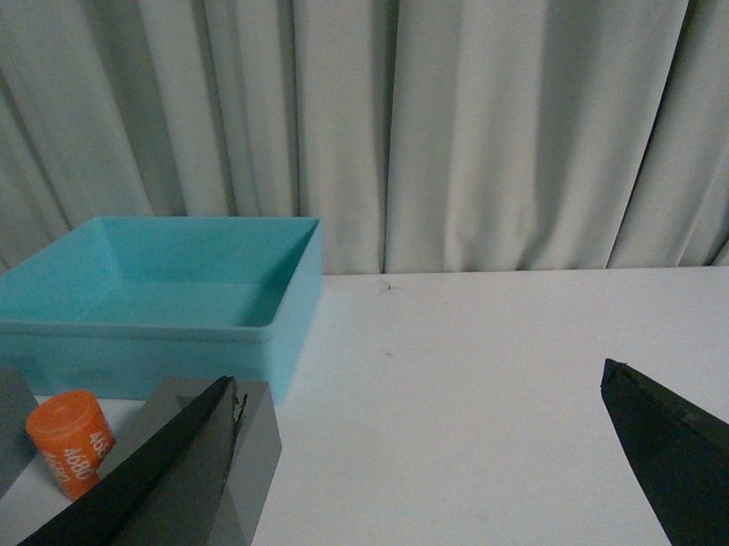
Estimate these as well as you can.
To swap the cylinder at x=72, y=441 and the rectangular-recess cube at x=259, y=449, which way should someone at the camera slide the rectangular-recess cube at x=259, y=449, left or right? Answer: Left
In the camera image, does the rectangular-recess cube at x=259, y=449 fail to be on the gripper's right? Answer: Yes
